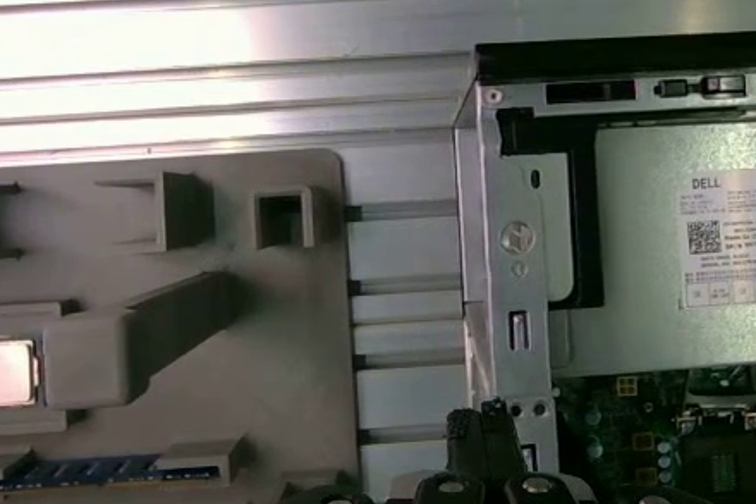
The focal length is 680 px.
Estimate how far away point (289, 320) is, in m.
0.36
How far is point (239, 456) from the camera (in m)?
0.35
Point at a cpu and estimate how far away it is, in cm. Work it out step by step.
Location: (4, 374)
Edges: (4, 338), (4, 406)
Size in the image = 406 − 338 = 68 px
True size ≈ 3.5 cm
Depth = focal length × true size ÷ size in the image = 680 × 3.5 ÷ 68 = 35.0 cm
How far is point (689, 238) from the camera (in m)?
0.21
